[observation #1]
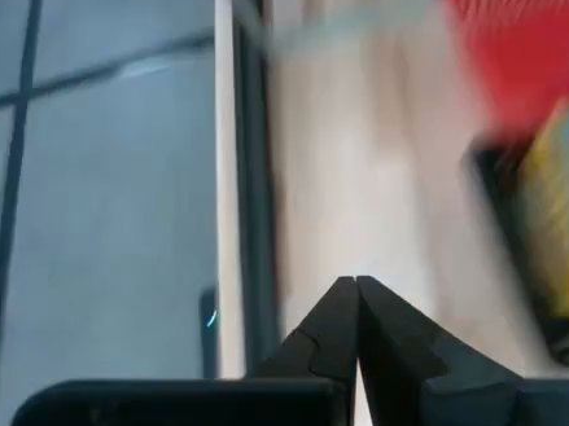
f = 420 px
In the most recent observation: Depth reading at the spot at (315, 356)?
64 mm
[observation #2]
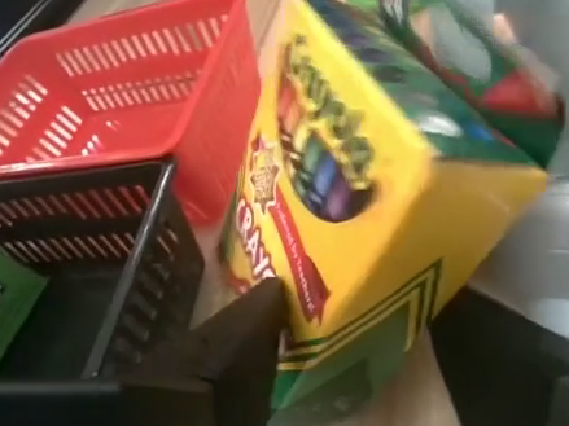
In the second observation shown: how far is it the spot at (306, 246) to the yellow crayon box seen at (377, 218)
26 mm
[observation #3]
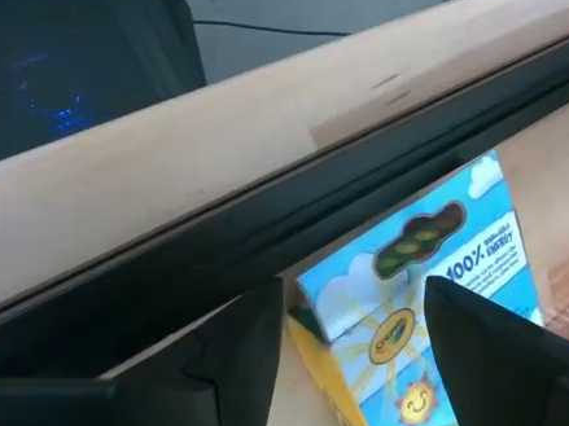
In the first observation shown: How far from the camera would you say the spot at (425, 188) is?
260 mm
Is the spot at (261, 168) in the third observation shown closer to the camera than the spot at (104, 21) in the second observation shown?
yes
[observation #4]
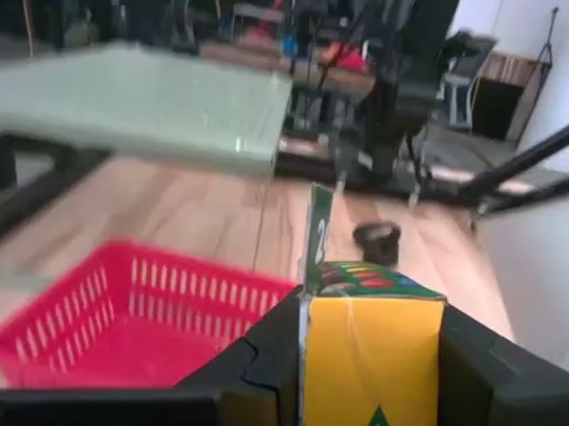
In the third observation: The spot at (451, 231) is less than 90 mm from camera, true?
no
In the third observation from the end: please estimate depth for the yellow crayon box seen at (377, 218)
67 mm
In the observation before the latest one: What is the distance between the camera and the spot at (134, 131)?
101 mm
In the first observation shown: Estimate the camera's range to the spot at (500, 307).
225 mm
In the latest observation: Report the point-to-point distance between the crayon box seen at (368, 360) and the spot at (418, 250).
416 mm
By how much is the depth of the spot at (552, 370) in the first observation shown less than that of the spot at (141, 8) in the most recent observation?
3750 mm
